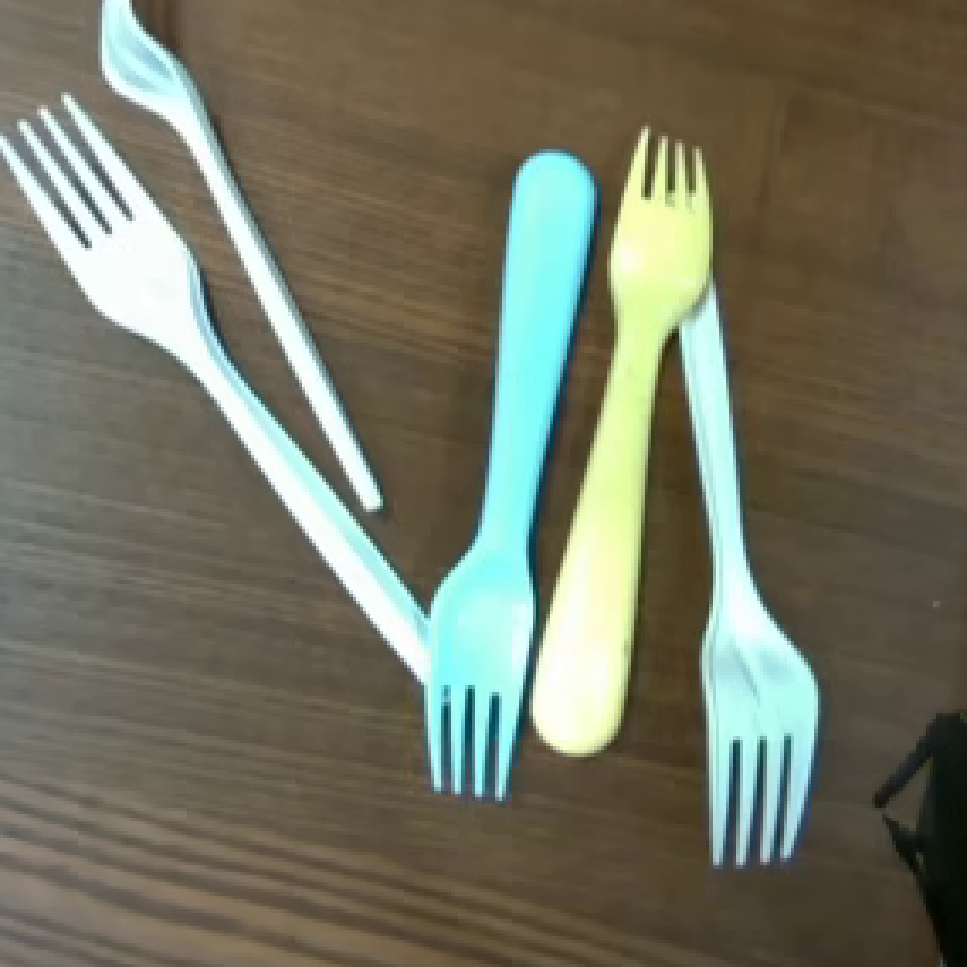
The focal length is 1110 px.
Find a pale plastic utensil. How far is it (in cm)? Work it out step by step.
Pixel: (483, 598)
Endpoints: (457, 793), (552, 152)
Size in the image = √((552 − 457)² + (793 − 152)²) = 648 px
Physical size ≈ 16.0 cm
Distance = focal length × physical size ÷ size in the image = 1110 × 16.0 ÷ 648 = 27.4 cm
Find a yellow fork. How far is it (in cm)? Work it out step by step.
Pixel: (663, 222)
Endpoints: (572, 755), (680, 147)
Size in the image = √((680 − 572)² + (755 − 147)²) = 618 px
Physical size ≈ 15.9 cm
Distance = focal length × physical size ÷ size in the image = 1110 × 15.9 ÷ 618 = 28.6 cm
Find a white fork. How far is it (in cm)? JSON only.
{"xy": [761, 690], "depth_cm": 26.1}
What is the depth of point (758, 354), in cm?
28.7
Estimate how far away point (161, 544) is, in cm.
26.0
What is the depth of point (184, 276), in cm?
27.2
